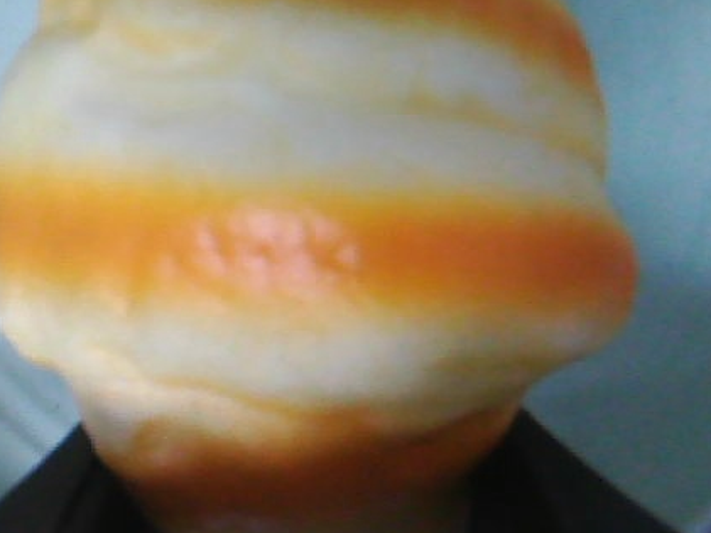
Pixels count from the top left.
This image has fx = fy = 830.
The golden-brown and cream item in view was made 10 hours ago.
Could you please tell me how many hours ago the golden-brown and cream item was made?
It was made 10 hours ago.
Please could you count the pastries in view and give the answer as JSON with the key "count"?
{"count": 1}
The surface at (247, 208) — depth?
68 mm
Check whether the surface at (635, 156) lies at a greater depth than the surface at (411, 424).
yes
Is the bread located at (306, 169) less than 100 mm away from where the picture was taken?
yes
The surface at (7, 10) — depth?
154 mm
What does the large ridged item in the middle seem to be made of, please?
Baked dough
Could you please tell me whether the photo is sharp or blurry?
The photo is rather blurry, with soft edges and little fine detail.
